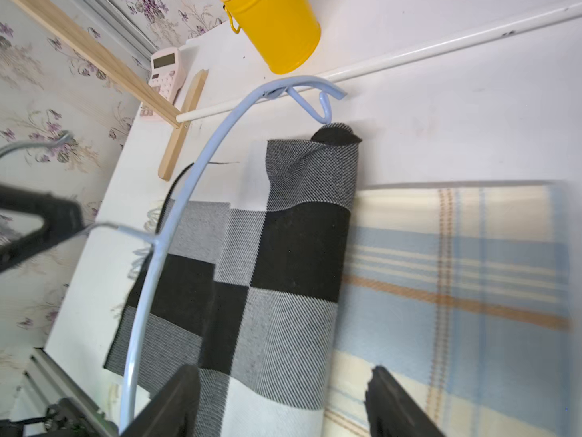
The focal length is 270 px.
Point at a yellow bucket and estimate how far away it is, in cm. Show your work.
Position in the image: (275, 17)
Edge pixels: (248, 38), (311, 10)
Size in the image = sqrt((311 - 248)^2 + (38 - 10)^2) = 69 px
Actual size ≈ 8.9 cm
Distance = focal length * actual size / size in the image = 270 * 8.9 / 69 = 34.8 cm
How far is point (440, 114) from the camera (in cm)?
25.3
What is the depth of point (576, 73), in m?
0.206
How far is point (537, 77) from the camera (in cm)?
21.9
